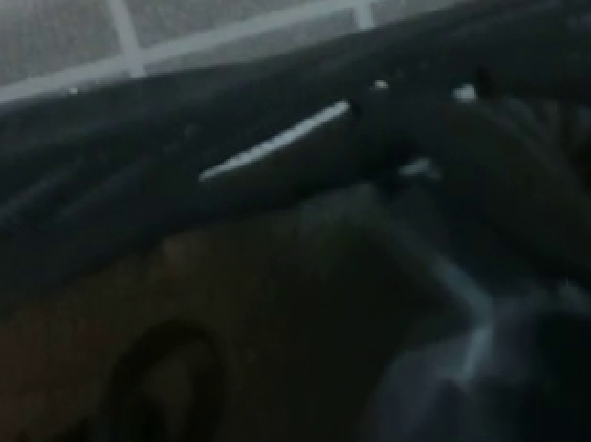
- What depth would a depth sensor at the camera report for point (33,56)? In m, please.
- 0.188 metres
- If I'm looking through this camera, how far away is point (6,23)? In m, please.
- 0.187 metres
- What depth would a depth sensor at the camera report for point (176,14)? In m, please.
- 0.188 metres
